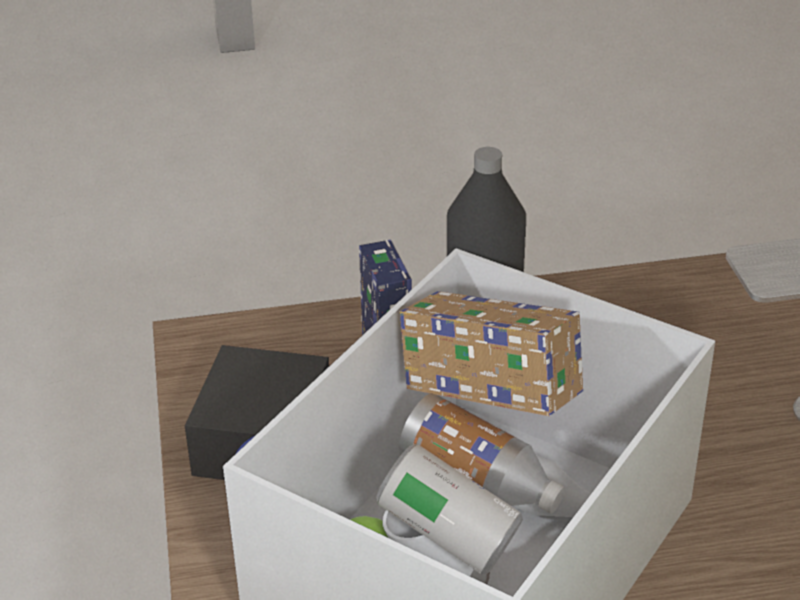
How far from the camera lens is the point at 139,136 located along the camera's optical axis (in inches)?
133.59

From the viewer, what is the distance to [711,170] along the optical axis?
323.5 centimetres

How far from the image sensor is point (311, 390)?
1.362 meters

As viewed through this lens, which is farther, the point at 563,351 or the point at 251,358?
the point at 251,358

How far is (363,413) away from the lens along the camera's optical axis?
1.472 m

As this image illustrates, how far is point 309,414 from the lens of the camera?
1.374 metres

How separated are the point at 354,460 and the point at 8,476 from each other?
118.1cm

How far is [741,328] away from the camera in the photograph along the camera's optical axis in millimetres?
1781

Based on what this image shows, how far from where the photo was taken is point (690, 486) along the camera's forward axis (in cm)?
152.3

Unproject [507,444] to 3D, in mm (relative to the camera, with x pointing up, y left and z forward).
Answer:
(-141, -105, 1391)

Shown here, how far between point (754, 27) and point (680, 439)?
8.575ft

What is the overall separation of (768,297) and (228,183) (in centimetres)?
193.2

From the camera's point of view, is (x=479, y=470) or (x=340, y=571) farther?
(x=479, y=470)

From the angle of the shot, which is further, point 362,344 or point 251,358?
point 251,358

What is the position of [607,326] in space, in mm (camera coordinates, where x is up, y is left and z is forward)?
(-27, -214, 1474)

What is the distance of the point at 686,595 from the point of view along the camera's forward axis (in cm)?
143.9

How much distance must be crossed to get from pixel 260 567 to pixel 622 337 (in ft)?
1.438
